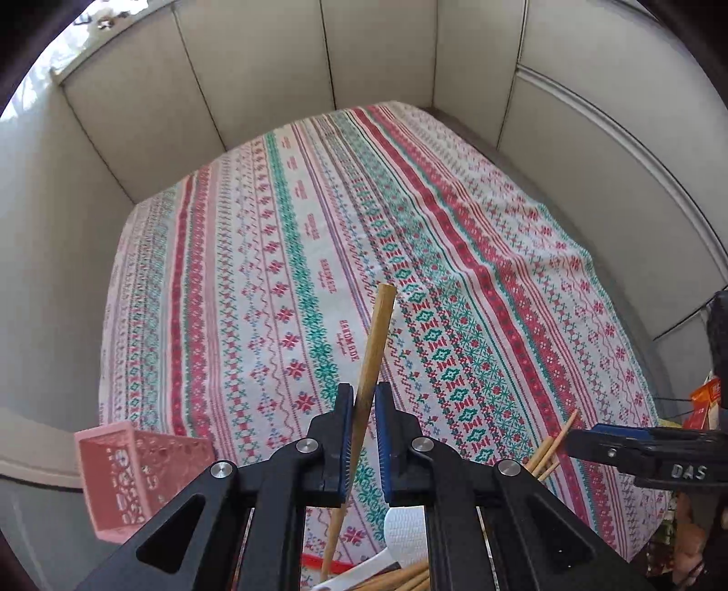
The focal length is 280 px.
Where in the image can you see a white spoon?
[404,532]

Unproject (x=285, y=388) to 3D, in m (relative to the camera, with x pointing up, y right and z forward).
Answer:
(-0.060, -0.069, 0.231)

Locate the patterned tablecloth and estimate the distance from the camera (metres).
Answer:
(282, 254), 0.297 metres

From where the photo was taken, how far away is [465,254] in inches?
10.94

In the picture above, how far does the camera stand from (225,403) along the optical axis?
8.97 inches

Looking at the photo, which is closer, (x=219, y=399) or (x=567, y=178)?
(x=219, y=399)

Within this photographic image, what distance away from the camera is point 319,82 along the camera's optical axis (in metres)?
0.655

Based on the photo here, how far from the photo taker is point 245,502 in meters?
0.063

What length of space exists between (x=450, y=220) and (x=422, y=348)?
16.0 centimetres

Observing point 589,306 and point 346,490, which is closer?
point 346,490

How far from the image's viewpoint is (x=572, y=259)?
260 mm

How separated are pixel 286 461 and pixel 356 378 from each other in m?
0.160

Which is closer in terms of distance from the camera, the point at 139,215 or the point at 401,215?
the point at 401,215

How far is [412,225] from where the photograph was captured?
299mm

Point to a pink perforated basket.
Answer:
(132, 473)

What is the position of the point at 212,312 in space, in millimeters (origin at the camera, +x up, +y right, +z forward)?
(7, -166, 273)

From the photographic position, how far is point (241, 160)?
392 millimetres

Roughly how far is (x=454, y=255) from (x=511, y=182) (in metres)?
0.179

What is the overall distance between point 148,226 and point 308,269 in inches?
13.19

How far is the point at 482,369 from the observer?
0.225 m

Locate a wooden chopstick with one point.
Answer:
(375,345)
